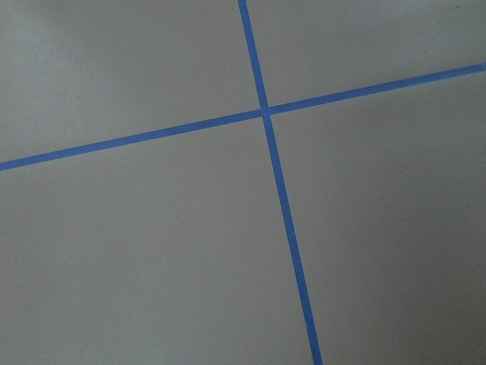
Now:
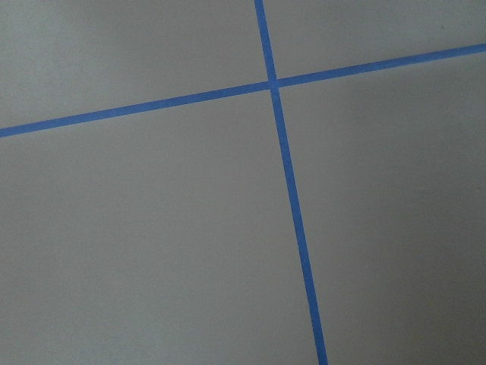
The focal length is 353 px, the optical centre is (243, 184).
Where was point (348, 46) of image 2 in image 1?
[335, 74]
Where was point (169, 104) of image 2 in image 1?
[167, 134]
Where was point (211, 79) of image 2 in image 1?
[206, 109]
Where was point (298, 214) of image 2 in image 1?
[293, 235]
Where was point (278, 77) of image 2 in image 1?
[269, 105]
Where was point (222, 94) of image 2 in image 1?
[217, 123]
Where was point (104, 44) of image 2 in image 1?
[104, 79]
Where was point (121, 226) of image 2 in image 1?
[123, 252]
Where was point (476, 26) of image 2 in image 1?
[458, 51]
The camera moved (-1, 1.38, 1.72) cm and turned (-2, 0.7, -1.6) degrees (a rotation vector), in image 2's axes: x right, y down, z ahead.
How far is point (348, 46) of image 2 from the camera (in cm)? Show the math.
In image 1: (335, 74)
Lens distortion: small
Without the rotation = (335, 74) rotated by (2, -0.7, 1.6) degrees = (335, 63)
Disparity in y = 63 - 46 = 17 px
Pixels from centre = 63 - 184 = -121 px
Depth = (focal length * move down - pixels from centre * move ahead) / disparity = (353 * 1.38 - (-121) * 1.72) / 17 = (487.14 - (-208.12)) / 17 = 695.26 / 17 = 40.9 cm
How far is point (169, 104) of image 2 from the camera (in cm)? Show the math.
In image 1: (167, 134)
Lens distortion: small
Without the rotation = (167, 134) rotated by (2, -0.7, 1.6) degrees = (164, 119)
Disparity in y = 119 - 104 = 15 px
Pixels from centre = 119 - 184 = -65 px
Depth = (focal length * move down - pixels from centre * move ahead) / disparity = (353 * 1.38 - (-65) * 1.72) / 15 = (487.14 - (-111.8)) / 15 = 598.94 / 15 = 39.9 cm
